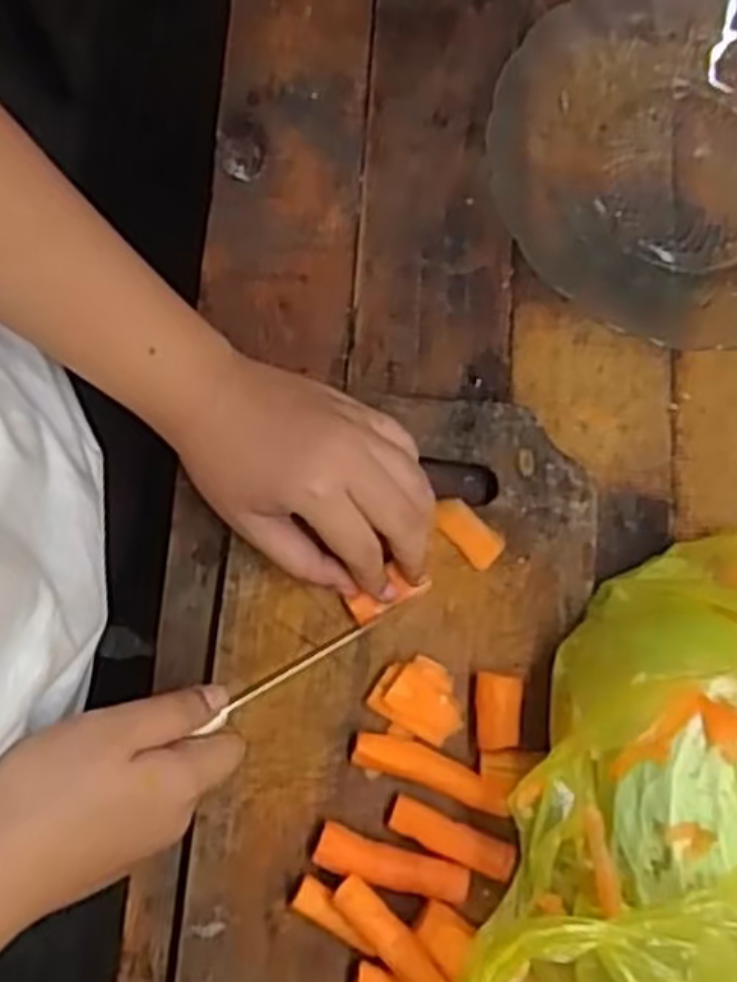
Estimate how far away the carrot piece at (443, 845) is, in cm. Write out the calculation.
Edges: (389, 808), (514, 868)
Actual span ≈ 6.4 cm
Apparent span = √((514 - 389)² + (868 - 808)²) = 139 px
Focal length ≈ 1020 px
Distance = focal length · actual span / apparent span = 1020 · 6.4 / 139 = 47.0 cm
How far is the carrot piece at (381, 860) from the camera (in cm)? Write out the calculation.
Edges: (314, 842), (469, 890)
Actual span ≈ 7.4 cm
Apparent span = √((469 - 314)² + (890 - 842)²) = 162 px
Distance = focal length · actual span / apparent span = 1020 · 7.4 / 162 = 46.6 cm
